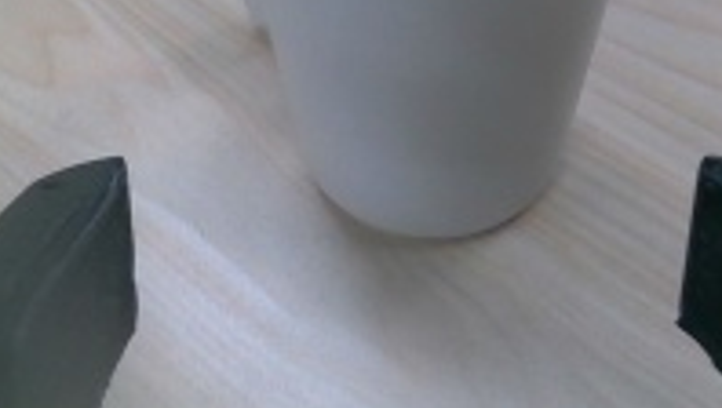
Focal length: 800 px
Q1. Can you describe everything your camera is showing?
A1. A smooth, pale grey-white object with a rounded base, likely a cup, stands on a light wood-grain surface, with its top out of view. Two dark gripper fingers are visible at the left and right edges, spread apart. The picture is somewhat blurry.

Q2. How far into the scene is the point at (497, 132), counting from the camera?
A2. 0.161m

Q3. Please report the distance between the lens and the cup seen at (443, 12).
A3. 0.129m

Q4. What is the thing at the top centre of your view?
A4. It looks like the lower part of a plain white or light grey cup or similar rounded container.

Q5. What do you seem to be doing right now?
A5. I seem to be reaching with an open gripper toward an object on a wooden surface, probably to grasp it.

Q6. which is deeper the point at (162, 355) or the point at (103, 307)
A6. The point at (162, 355)

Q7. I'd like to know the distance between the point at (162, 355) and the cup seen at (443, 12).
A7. 0.110m

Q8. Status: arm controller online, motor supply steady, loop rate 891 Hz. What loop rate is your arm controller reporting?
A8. 891 Hz.

